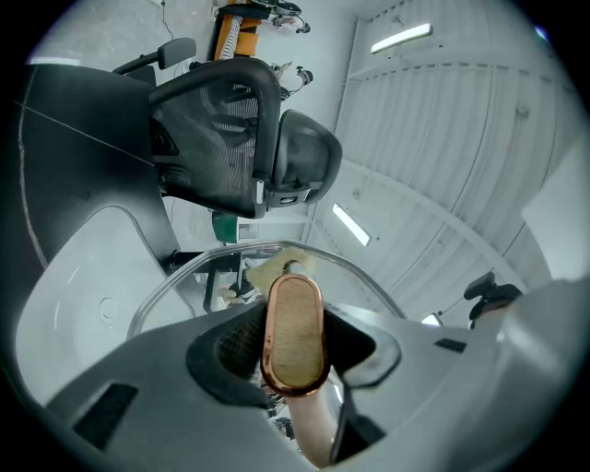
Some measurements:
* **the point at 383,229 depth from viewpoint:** 2048 millimetres
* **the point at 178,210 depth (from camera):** 1516 millimetres
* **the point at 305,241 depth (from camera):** 4724 millimetres
